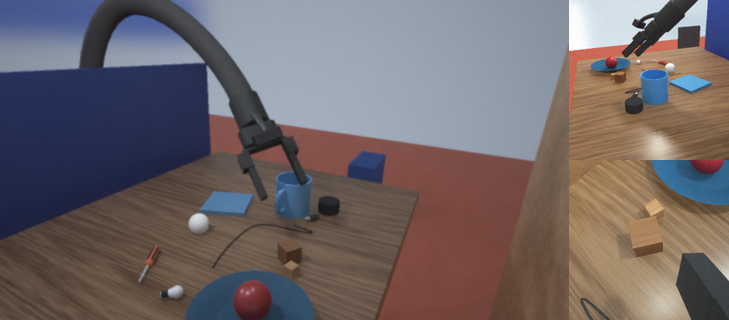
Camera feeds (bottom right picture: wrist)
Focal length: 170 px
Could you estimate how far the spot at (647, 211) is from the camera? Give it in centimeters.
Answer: approximately 22.0 cm
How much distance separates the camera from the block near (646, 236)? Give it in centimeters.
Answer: approximately 19.2 cm
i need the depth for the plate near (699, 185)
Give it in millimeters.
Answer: approximately 249 mm
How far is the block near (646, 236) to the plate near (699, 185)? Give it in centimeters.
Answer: approximately 12.7 cm
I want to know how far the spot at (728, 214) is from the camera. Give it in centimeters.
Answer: approximately 23.2 cm
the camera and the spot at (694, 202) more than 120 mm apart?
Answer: yes
